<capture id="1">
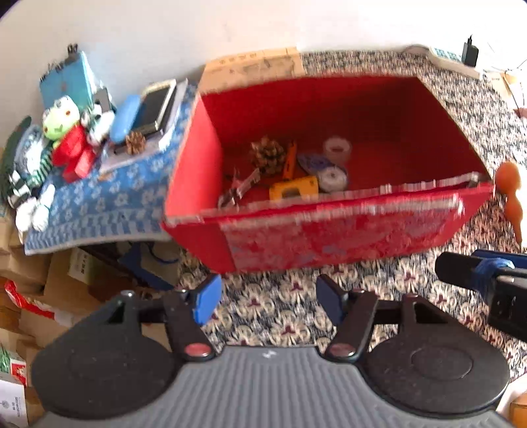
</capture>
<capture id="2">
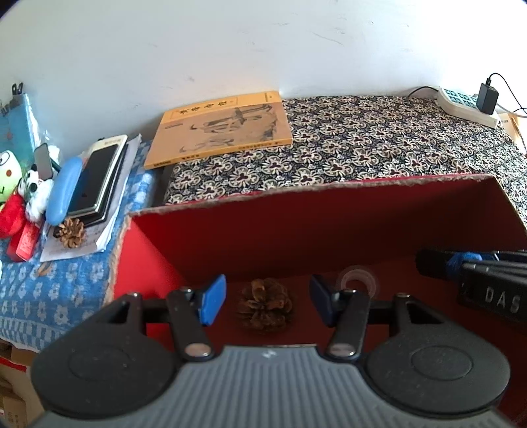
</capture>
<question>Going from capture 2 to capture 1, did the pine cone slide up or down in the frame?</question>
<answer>up</answer>
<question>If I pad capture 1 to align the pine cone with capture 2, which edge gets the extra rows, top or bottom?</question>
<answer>top</answer>
